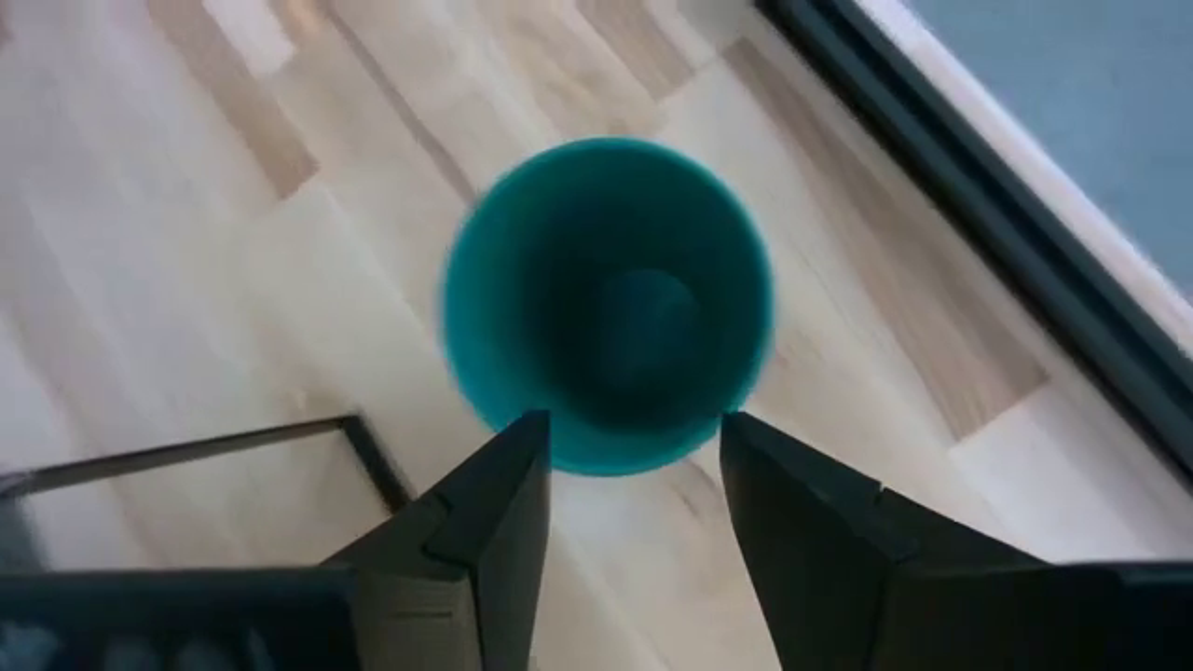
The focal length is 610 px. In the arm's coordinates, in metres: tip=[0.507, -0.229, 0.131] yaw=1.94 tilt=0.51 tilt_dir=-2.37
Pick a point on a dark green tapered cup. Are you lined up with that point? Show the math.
Dark green tapered cup: at (606, 282)
Spot straight below the gripper: (669, 426)
Error right in the picture ≈ -0.033 m
Error up in the picture ≈ 0.051 m
Picture right, in the arm's axes = (cos(yaw), sin(yaw)) = (cos(1.94), sin(1.94)) = (-0.361, 0.933)
Picture up, in the arm's axes = (-sin(yaw), cos(yaw)) = (-0.933, -0.361)
Move = error right * picture right + error up * picture up = -0.033 * (-0.361, 0.933) + 0.051 * (-0.933, -0.361) = (-0.036, -0.049) m
New position = tip + move = (0.507, -0.229) + (-0.036, -0.049) = (0.471, -0.278) m
Length of the move = sqrt((-0.036)^2 + (-0.049)^2) = 0.061 m
Lined up (within 0.02 m)? 0.061 >= 0.02, so no
